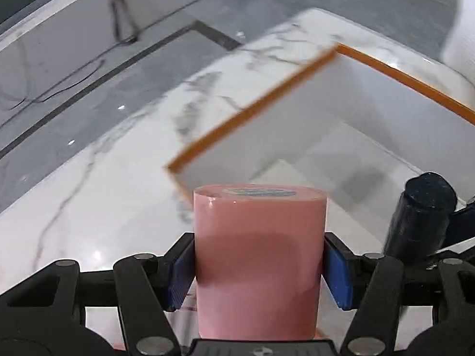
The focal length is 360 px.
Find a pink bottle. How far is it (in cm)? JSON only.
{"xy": [259, 235], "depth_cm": 11.8}
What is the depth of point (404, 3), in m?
1.372
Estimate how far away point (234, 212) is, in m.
0.118
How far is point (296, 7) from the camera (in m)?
1.466
